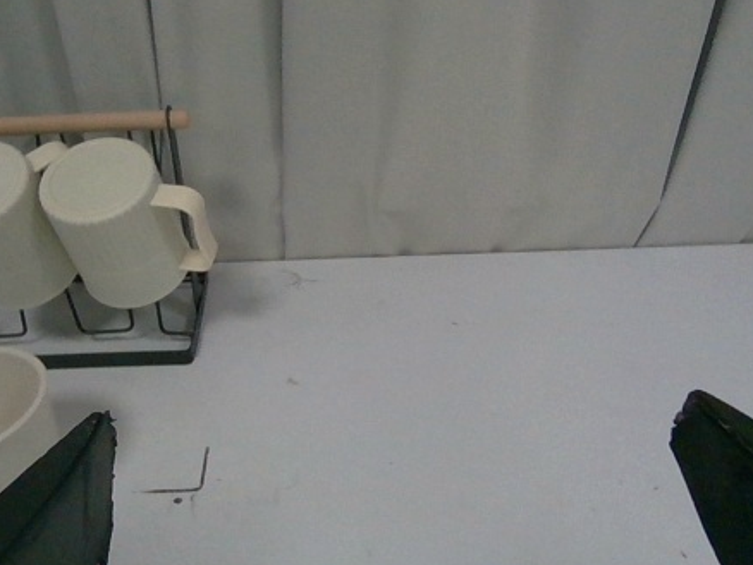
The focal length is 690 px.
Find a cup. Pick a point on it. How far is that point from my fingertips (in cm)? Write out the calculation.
Where the fingertips would meet: at (363, 416), depth ≈ 10.0 cm
Cup: at (112, 212), depth ≈ 41.9 cm
Forward = object depth − fingertip depth = 41.9 − 10.0 = 31.9 cm
Right of the fingertips ≈ -12.9 cm
Down from the fingertips ≈ -5.3 cm
Straight-line distance = √(forward² + right² + down²) = √(31.9² + (-12.9)² + (-5.3)²) = 34.8 cm
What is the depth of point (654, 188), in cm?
60.3
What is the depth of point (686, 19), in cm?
51.0
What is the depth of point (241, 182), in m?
0.590
